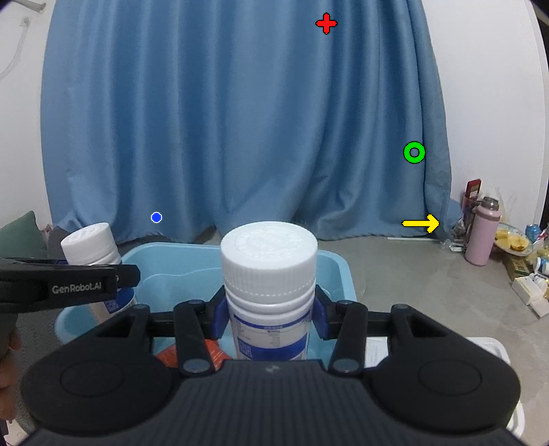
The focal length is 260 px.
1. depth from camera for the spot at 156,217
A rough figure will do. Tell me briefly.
88 cm from the camera.
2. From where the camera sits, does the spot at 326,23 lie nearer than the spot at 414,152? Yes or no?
Yes.
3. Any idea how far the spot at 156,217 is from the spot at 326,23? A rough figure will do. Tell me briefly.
About 86 cm.
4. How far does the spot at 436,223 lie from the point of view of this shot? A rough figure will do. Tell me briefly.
The spot at 436,223 sits about 67 cm away.
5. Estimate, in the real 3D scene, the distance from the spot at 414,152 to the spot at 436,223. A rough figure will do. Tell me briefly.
I get 22 cm.
